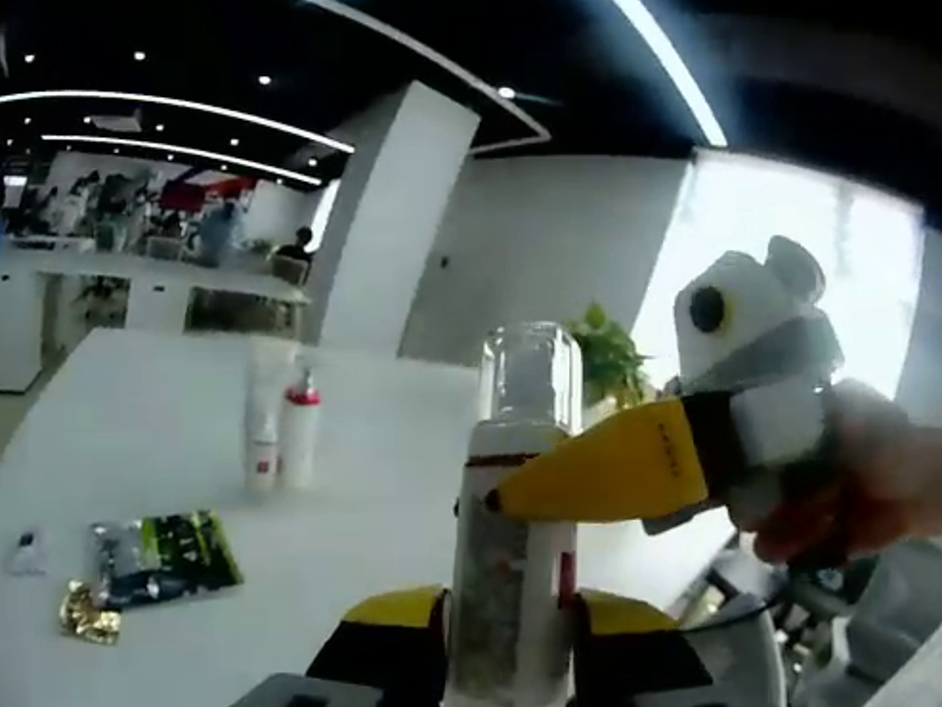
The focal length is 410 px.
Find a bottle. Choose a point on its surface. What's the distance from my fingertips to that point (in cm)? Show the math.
Where the fingertips would meet: pixel (506, 563), depth ≈ 12.4 cm
Bottle: pixel (514, 568), depth ≈ 9.2 cm
Forward = object depth - fingertip depth = 9.2 - 12.4 = -3.2 cm
Right of the fingertips ≈ 0.3 cm
Down from the fingertips ≈ -1.2 cm
Total distance = √(forward² + right² + down²) = √((-3.2)² + 0.3² + (-1.2)²) = 3.4 cm
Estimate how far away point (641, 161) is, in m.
2.499
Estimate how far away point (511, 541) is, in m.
0.094
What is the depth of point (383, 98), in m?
2.395
